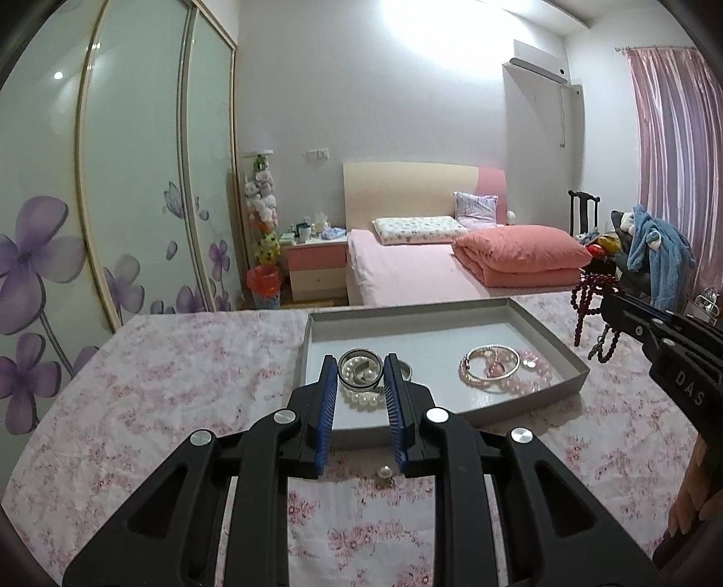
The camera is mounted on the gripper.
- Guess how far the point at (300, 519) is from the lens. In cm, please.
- 16cm.
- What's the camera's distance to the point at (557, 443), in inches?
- 8in.
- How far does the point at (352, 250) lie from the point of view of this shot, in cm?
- 185cm.
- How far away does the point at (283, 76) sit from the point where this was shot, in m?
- 1.69m.
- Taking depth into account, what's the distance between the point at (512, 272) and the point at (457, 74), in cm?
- 193cm.
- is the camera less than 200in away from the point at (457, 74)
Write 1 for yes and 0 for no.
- 1
